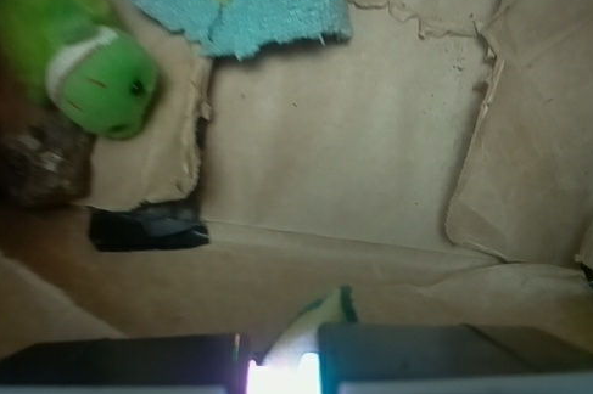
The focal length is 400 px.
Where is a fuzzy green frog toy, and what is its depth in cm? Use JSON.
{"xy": [63, 45], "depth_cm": 12.0}
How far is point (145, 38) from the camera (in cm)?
14.7
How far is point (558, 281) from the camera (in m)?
0.15
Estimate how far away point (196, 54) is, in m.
0.14
